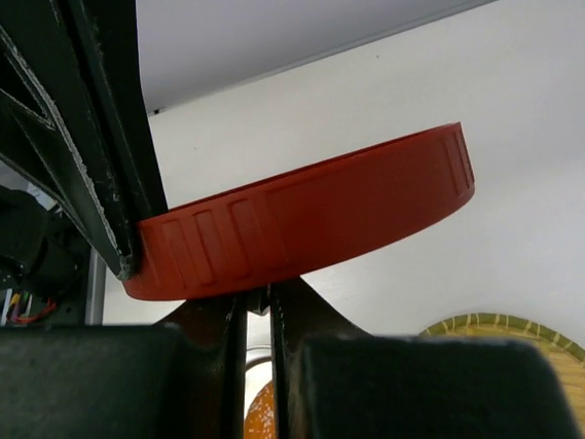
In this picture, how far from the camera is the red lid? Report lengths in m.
In camera coordinates, the red lid has a depth of 0.080 m.
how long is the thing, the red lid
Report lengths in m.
The actual length of the red lid is close to 0.088 m.
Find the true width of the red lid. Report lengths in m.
A gripper closing on the red lid needs an opening of about 0.020 m.
